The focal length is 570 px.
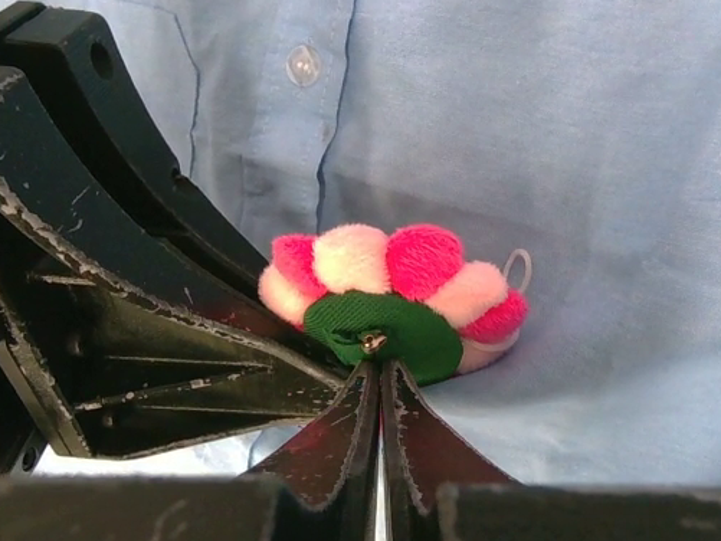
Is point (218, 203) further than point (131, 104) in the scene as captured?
Yes

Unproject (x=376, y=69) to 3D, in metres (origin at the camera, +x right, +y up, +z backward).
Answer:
(0.005, 0.059, -0.168)

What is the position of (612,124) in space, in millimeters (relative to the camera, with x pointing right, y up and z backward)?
(63, 36, -137)

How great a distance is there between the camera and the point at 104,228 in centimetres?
11.9

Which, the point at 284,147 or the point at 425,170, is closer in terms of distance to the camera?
the point at 425,170

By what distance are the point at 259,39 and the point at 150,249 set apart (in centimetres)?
9.3

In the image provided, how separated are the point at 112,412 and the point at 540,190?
13.0 centimetres

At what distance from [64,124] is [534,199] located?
0.114m

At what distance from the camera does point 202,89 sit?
20.4 cm

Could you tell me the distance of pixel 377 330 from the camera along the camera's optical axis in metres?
0.135

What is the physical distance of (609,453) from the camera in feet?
0.497

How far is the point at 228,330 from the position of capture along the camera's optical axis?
0.136 meters

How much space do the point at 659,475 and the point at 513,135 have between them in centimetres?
10.0

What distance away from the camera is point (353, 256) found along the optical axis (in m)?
0.127

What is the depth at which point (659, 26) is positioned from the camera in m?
0.128

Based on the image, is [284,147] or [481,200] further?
[284,147]

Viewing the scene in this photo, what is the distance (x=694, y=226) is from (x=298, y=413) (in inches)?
4.51

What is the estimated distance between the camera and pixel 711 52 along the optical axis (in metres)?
0.124

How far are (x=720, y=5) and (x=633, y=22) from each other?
1.8cm

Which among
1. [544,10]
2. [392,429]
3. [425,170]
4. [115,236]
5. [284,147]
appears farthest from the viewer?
[284,147]

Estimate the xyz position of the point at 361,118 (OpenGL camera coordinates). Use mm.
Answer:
(1, 46, -173)

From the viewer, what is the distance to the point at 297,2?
178mm

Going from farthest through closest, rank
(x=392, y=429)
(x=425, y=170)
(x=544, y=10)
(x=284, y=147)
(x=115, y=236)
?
(x=284, y=147)
(x=425, y=170)
(x=544, y=10)
(x=115, y=236)
(x=392, y=429)
